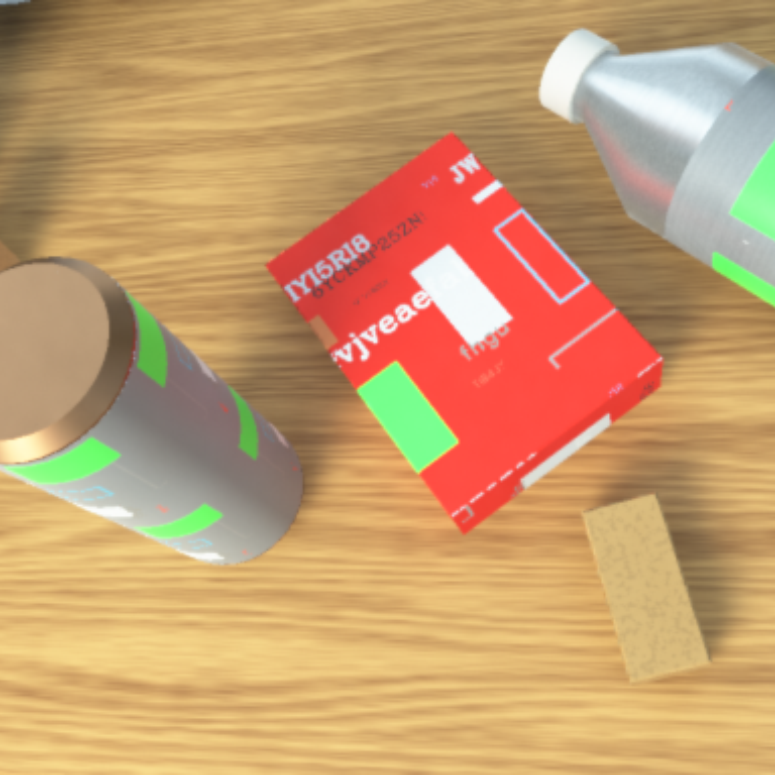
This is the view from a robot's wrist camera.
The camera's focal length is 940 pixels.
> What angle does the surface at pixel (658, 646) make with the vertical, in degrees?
90
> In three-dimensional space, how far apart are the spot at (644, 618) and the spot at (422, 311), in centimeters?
12.4
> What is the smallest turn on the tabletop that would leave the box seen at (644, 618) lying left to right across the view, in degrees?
79
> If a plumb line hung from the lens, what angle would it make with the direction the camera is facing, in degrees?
25
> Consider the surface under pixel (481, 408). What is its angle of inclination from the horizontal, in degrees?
0
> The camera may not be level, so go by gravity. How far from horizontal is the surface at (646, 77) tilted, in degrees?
32
